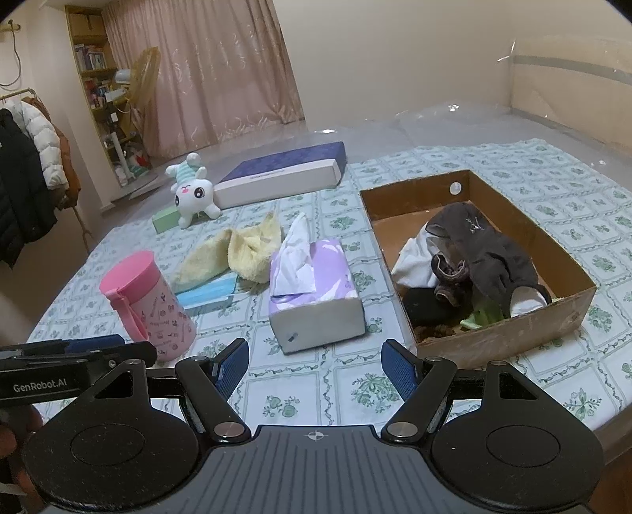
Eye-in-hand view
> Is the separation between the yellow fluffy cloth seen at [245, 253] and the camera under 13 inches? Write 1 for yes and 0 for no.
0
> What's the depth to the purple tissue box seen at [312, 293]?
30.3 centimeters.
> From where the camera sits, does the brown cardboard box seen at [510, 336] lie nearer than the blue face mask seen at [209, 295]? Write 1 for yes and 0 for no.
1
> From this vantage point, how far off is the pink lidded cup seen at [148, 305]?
Its depth is about 32.9 centimeters.
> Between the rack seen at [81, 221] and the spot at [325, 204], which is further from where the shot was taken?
The rack seen at [81, 221] is the more distant one.
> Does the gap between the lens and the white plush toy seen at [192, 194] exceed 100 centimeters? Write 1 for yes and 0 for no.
0
